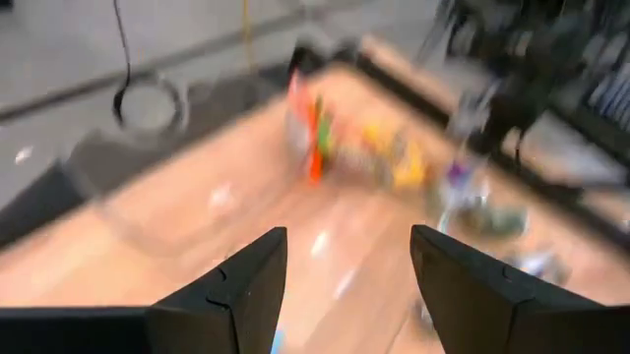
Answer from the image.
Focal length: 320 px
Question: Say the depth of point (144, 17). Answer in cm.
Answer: 203.3 centimetres

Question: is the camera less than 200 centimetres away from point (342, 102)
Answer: Yep

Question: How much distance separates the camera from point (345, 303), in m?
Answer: 0.397 metres

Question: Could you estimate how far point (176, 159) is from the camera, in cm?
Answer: 45.1 centimetres

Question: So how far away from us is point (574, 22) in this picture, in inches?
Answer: 13.0 inches

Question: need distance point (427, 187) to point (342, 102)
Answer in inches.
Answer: 9.7 inches

